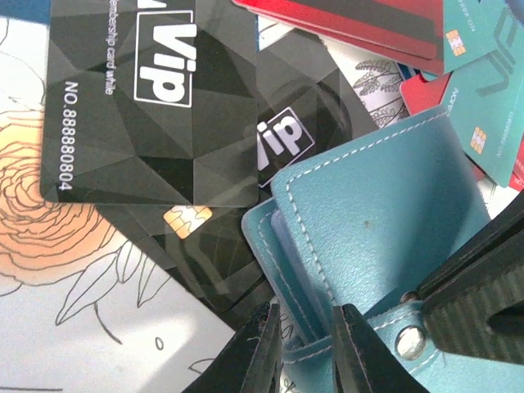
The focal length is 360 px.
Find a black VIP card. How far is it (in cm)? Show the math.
Location: (151, 110)
Edge pixels: (46, 103), (255, 103)
Apparent size = 255 - 46 = 209 px
True size ≈ 5.4 cm
Depth = focal length * true size / apparent size = 360 * 5.4 / 209 = 9.3 cm
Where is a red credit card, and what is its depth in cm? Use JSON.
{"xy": [395, 24], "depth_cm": 13.7}
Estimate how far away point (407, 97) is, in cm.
13.9
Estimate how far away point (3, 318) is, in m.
0.077
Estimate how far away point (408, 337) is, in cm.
9.8
